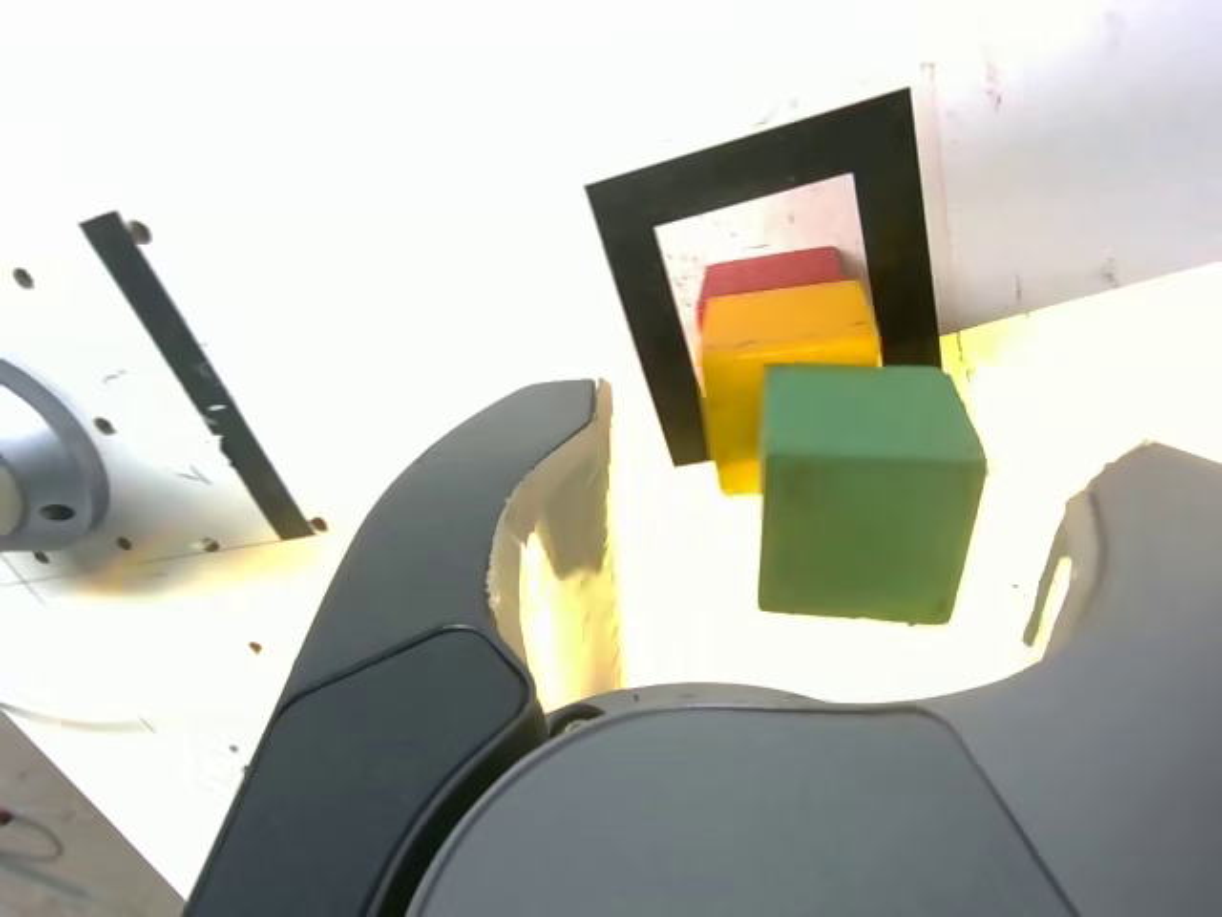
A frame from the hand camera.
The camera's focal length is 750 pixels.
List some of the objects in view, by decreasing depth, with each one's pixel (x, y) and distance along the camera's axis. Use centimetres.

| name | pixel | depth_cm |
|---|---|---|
| red cube | [810, 266] | 22.4 |
| yellow cube | [831, 323] | 17.5 |

